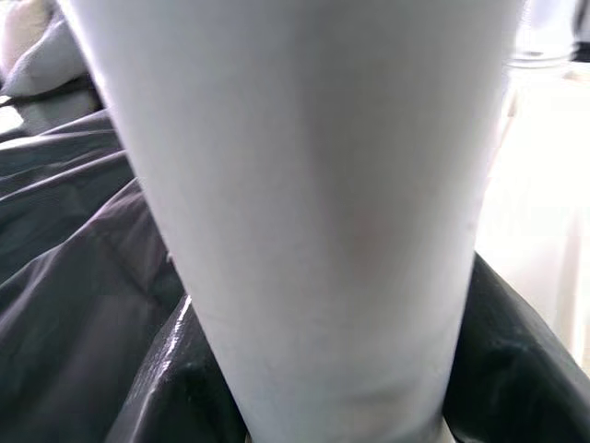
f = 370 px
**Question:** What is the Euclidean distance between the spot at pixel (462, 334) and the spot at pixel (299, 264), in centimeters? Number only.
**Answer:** 2.9

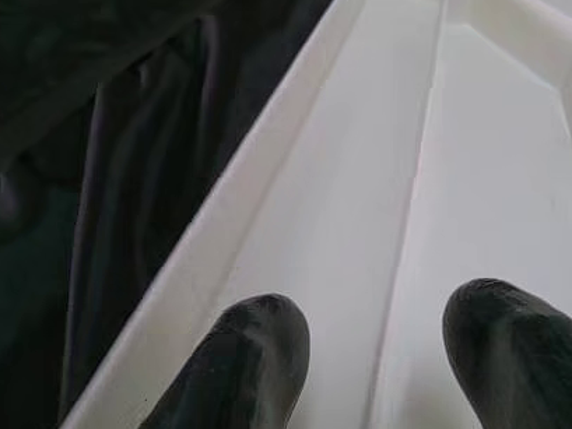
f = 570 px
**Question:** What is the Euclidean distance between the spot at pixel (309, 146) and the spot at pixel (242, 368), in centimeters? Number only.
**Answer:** 15.5

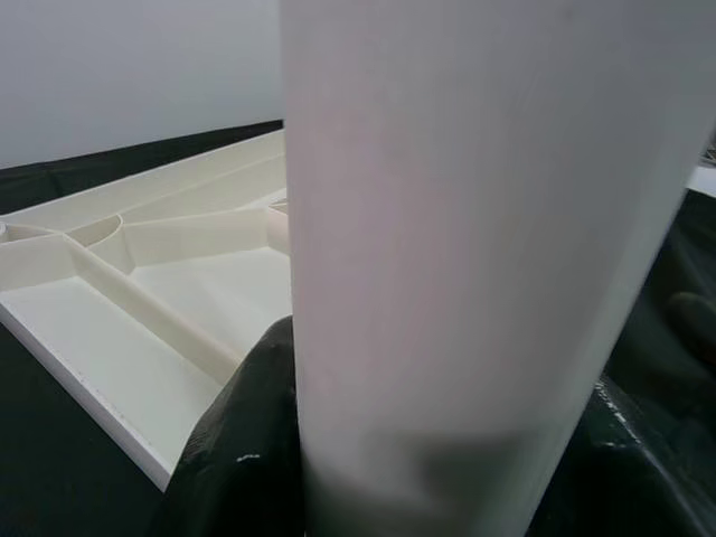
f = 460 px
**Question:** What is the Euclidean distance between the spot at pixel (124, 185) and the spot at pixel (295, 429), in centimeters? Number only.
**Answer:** 31.9

